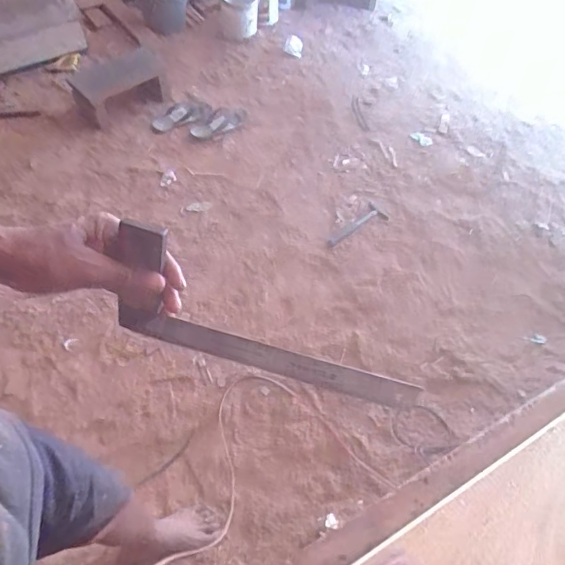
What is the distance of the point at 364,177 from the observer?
168.9 cm

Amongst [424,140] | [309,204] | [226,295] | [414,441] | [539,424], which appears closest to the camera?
[539,424]

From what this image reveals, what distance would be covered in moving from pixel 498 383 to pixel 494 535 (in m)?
1.02

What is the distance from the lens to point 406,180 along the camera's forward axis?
1.70 metres

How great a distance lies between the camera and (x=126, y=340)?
4.445 feet

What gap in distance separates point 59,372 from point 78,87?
112.4 centimetres

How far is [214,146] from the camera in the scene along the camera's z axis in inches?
68.95

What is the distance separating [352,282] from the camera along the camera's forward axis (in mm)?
1478

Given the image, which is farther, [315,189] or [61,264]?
[315,189]

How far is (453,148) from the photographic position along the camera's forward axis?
1804 mm

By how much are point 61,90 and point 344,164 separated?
3.673 feet

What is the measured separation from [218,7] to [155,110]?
20.62 inches

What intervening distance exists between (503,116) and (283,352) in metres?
1.97

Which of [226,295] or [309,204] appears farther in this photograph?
[309,204]

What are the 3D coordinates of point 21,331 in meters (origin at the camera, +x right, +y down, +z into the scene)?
(-0.763, 0.142, 1.364)

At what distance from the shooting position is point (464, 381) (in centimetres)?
133.8

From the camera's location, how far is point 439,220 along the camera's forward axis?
1.63 m

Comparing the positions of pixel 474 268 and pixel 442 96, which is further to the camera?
pixel 442 96

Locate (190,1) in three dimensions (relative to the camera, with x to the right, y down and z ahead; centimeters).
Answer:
(-39.1, -119.4, 198.3)

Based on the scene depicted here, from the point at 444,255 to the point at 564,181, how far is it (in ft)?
2.02

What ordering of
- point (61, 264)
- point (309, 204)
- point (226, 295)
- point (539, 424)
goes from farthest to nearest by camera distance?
1. point (309, 204)
2. point (226, 295)
3. point (539, 424)
4. point (61, 264)

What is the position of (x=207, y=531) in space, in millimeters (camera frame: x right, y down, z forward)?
(-177, 588, 1100)

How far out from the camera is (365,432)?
1.26 metres
